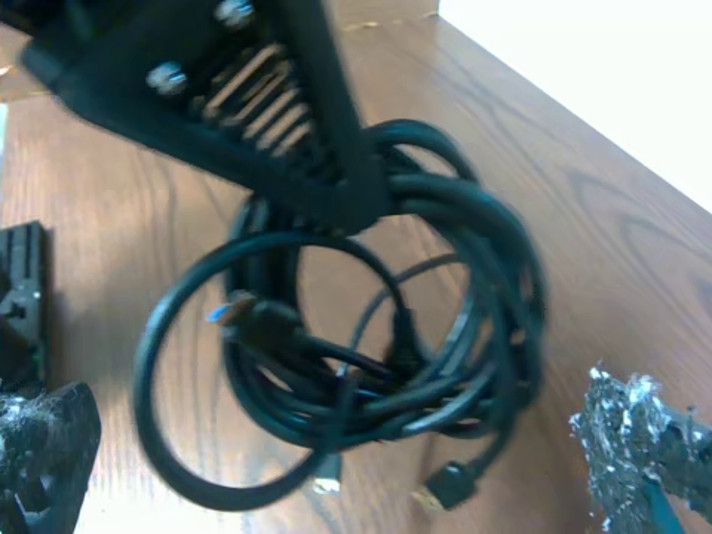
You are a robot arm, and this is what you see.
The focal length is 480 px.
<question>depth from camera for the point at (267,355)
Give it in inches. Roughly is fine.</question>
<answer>6 in.</answer>
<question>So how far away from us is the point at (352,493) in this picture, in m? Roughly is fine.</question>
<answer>0.38 m.</answer>
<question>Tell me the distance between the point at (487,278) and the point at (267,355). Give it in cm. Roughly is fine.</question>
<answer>7 cm.</answer>
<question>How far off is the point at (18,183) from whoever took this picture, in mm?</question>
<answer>620 mm.</answer>
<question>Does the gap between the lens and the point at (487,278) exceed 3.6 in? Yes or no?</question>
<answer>Yes.</answer>
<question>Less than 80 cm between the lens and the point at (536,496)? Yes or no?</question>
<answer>Yes.</answer>
